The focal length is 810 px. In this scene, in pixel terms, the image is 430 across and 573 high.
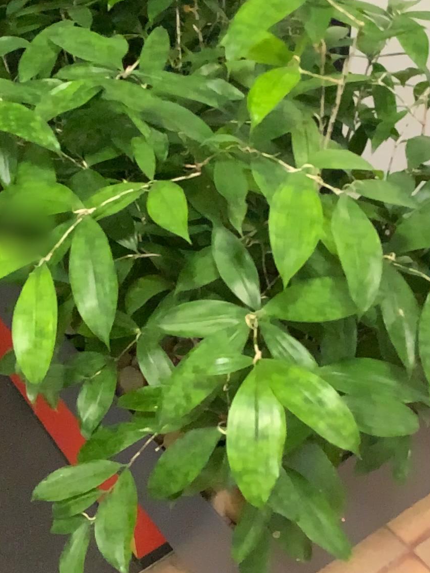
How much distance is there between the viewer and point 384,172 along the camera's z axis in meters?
0.84

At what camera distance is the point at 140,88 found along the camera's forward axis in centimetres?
79

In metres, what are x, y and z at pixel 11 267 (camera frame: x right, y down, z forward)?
(-0.20, -0.02, 0.79)

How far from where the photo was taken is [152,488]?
81 cm

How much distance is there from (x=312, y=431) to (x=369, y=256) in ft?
0.48

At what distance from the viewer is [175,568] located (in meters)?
1.46

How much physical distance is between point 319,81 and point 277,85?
97 millimetres

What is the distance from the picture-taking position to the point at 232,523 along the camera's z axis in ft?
2.87

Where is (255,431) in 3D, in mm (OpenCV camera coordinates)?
(30, 109, 610)

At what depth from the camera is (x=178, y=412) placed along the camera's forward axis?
684 mm

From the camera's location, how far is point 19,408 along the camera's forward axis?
1.75 metres

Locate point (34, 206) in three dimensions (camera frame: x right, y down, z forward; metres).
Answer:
(-0.17, -0.08, 0.77)

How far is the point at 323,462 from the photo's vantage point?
83 centimetres

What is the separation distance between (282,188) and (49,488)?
1.16 feet

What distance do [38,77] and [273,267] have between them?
33 cm

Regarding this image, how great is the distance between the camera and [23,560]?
58.0 inches
